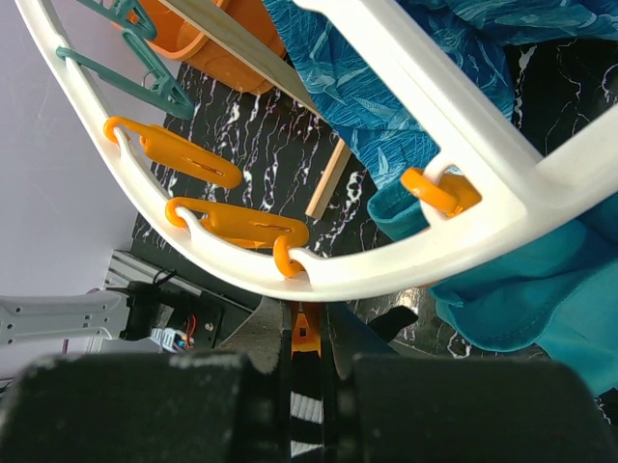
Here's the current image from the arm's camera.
Tell me which of point (151, 113) and the pinched clip at (306, 340) is more distant from the lens. point (151, 113)
How far back from the lens is point (254, 111) (centimeters)? 67.2
How long would a straight line from point (151, 113) to the pinched clip at (306, 340) be (centimeters)? 86.6
From the camera's point of view, which is nearer: point (224, 94) or point (407, 132)? point (407, 132)
